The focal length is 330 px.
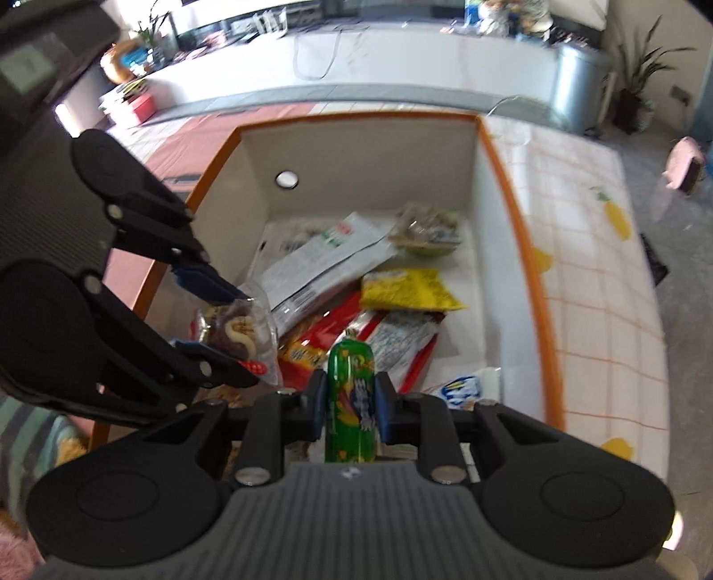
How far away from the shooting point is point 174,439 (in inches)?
2.80

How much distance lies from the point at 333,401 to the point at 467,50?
169.9 cm

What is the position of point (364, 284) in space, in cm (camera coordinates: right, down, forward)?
(0.9, -1.2, 23.7)

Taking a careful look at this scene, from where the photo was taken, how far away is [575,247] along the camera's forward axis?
289 mm

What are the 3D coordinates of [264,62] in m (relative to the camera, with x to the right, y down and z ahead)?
(-0.486, -1.322, 1.462)

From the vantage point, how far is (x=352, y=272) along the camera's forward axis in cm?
26.6

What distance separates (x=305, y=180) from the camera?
1.019 feet

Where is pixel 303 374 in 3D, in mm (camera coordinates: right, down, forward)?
(-32, 47, 212)

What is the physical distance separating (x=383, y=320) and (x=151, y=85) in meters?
2.55

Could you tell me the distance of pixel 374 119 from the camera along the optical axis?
0.25m

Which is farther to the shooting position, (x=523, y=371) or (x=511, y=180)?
(x=511, y=180)

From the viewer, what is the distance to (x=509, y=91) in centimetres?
127.9

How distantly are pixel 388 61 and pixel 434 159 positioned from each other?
150.3 cm

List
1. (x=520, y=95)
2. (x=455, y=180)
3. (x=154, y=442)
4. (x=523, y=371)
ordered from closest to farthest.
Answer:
(x=154, y=442) < (x=523, y=371) < (x=455, y=180) < (x=520, y=95)

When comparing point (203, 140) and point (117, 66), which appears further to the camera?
point (117, 66)

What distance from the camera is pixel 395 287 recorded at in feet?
0.76

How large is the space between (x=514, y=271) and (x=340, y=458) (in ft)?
0.47

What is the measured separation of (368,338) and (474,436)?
131 millimetres

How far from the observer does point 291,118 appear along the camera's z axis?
257mm

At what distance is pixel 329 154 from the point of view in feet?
0.93

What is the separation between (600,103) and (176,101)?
2.50 metres

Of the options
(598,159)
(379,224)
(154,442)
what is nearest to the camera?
(154,442)

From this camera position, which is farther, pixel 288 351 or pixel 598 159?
pixel 598 159
